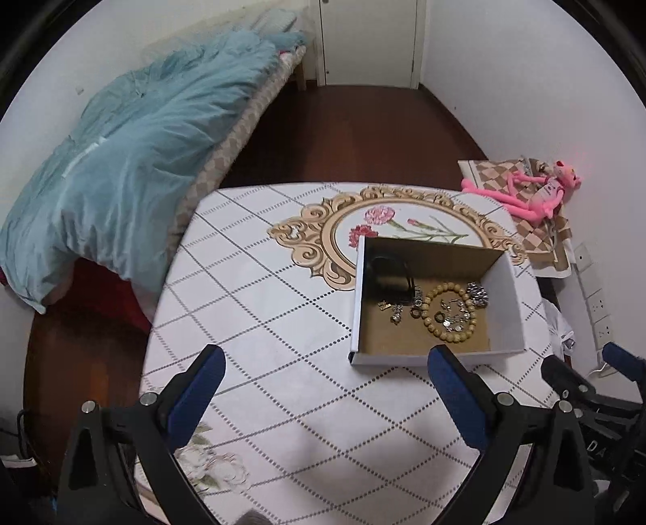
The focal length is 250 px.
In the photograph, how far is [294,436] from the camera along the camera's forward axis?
0.210 meters

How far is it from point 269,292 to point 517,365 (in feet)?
1.097

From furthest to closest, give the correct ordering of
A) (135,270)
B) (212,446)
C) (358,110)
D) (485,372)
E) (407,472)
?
(358,110), (135,270), (485,372), (212,446), (407,472)

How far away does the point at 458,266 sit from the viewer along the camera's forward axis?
0.270 meters

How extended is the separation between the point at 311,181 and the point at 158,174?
2.712 feet

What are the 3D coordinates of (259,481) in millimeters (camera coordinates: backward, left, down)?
(-180, 69, 230)

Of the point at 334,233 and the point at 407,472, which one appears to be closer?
the point at 407,472

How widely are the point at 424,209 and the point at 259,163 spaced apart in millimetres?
1055

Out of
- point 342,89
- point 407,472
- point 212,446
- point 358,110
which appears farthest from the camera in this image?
point 342,89

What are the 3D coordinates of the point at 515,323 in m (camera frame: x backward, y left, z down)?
(-0.198, -0.203, 0.061)

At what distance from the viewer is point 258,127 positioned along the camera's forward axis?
143.6 cm

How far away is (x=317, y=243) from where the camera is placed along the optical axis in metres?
0.339

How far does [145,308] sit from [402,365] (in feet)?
1.427

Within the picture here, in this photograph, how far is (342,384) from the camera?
23.9cm

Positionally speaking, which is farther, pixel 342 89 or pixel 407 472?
pixel 342 89

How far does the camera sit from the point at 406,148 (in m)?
1.216

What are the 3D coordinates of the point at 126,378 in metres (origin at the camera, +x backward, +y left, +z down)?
(-0.640, 0.744, 0.424)

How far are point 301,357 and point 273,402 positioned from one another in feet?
0.196

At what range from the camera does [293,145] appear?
4.169ft

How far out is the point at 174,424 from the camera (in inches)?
2.31

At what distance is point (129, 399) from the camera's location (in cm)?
59.6

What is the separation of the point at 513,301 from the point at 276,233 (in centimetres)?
31.9

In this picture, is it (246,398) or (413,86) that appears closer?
(246,398)
